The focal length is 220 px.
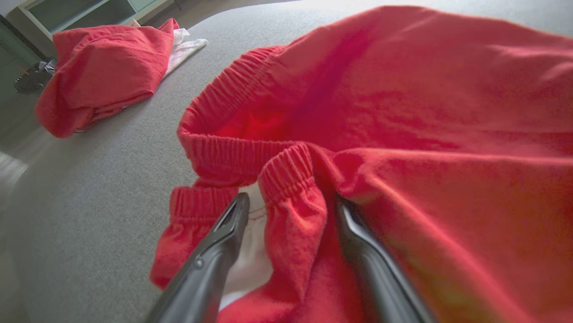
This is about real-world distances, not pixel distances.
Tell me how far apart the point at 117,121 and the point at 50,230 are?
116 mm

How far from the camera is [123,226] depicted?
0.475 feet

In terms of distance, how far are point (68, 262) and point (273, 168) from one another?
17.1cm

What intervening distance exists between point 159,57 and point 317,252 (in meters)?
0.277

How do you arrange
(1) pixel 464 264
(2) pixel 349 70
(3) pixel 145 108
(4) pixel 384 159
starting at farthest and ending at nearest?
(3) pixel 145 108 → (2) pixel 349 70 → (4) pixel 384 159 → (1) pixel 464 264

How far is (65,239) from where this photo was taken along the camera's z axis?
160 millimetres

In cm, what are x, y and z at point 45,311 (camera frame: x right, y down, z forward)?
(-16.2, 10.0, 13.7)

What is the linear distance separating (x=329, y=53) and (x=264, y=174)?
6.7 cm

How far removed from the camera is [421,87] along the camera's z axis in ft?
0.344

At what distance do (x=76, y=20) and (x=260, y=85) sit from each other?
2.239 m

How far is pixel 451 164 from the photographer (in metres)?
0.084

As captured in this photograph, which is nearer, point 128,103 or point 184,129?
point 184,129

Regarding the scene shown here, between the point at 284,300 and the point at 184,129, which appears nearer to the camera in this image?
the point at 284,300

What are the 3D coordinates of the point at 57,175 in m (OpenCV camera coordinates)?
(-0.232, 0.014, 0.215)

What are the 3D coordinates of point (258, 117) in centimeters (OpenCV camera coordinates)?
(-1.5, -2.3, 11.5)

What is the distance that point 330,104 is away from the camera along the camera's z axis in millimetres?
119

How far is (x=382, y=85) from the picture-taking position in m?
0.111

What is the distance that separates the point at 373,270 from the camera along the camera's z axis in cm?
6.8

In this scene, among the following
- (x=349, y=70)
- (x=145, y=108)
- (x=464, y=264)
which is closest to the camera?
(x=464, y=264)

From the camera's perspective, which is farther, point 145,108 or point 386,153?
point 145,108

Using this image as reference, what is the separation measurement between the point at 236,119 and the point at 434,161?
0.290 ft

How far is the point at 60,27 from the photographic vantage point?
56.47 inches

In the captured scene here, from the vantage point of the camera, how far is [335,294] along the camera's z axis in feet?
0.264
